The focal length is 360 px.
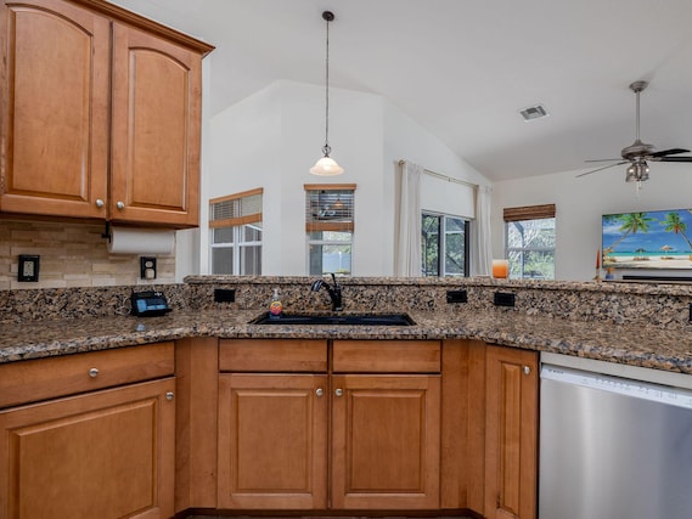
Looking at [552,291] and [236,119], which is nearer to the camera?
[552,291]

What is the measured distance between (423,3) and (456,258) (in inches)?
144

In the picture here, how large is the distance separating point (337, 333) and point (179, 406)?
71 cm

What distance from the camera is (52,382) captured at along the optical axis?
4.03 feet

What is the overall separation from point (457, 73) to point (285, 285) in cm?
278

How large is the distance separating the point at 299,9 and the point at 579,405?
3219 millimetres

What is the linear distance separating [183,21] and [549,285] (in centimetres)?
255

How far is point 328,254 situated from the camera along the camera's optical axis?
13.7 ft

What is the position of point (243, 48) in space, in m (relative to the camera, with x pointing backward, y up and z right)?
(-3.60, 2.07, -0.99)

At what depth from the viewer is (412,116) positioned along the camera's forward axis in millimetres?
4472

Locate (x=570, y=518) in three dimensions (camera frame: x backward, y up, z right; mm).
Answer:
(-1231, -896, 780)

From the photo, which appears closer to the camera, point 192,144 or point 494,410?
point 494,410

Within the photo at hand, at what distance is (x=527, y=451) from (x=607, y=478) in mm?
244

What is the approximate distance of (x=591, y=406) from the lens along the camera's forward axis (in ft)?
3.86

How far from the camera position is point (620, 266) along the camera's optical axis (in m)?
4.83

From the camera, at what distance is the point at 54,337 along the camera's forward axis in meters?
1.31

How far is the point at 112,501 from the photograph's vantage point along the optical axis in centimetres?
134

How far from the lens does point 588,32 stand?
2705 millimetres

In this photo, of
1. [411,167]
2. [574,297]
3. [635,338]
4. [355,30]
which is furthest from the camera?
[411,167]

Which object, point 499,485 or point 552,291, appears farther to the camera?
point 552,291

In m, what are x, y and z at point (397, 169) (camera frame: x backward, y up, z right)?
(-4.31, 1.07, 0.62)

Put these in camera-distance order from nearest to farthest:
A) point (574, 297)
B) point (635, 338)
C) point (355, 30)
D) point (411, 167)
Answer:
point (635, 338), point (574, 297), point (355, 30), point (411, 167)

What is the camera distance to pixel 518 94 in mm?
3661
